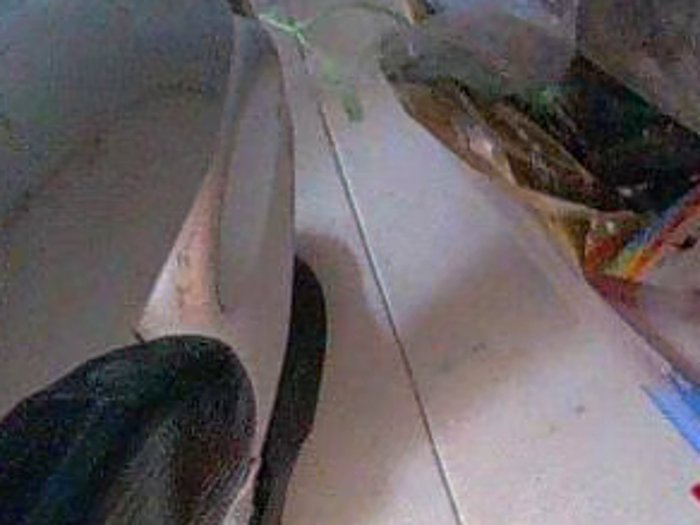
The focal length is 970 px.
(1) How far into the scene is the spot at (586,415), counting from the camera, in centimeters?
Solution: About 57.1 centimeters.
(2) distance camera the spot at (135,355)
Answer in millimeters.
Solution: 94 millimeters.
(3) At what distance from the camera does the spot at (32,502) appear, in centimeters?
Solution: Roughly 7.2 centimeters.
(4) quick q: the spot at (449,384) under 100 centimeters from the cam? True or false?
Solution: true
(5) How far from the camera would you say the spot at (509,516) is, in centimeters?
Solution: The depth is 57.3 centimeters.
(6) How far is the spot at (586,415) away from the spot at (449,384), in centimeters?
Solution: 8.5 centimeters
